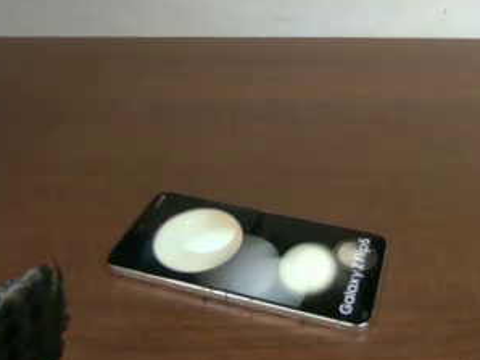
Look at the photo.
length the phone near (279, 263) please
It's about 163 millimeters long.
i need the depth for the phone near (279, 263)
The depth is 317 millimeters.
